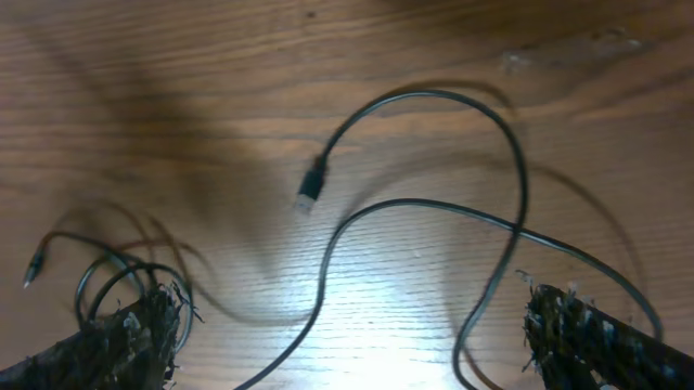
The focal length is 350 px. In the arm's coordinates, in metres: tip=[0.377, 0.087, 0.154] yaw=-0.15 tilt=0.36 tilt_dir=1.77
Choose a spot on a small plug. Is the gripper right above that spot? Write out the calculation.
Small plug: pixel (315, 178)
Where the gripper would land: (373, 221)
Gap right in the picture ~ -0.040 m
Gap up in the picture ~ 0.031 m
Picture right, in the arm's axes = (cos(yaw), sin(yaw)) = (cos(-0.15), sin(-0.15)) = (0.989, -0.149)
Picture up, in the arm's axes = (-sin(yaw), cos(yaw)) = (0.149, 0.989)
Move = gap right * picture right + gap up * picture up = -0.040 * (0.989, -0.149) + 0.031 * (0.149, 0.989) = (-0.035, 0.037) m
New position = tip + move = (0.377, 0.087) + (-0.035, 0.037) = (0.342, 0.124) m
Distance to move = sqrt((-0.035)**2 + 0.037**2) = 0.051 m
Lined up (within 0.02 m)? 0.051 >= 0.02, so no
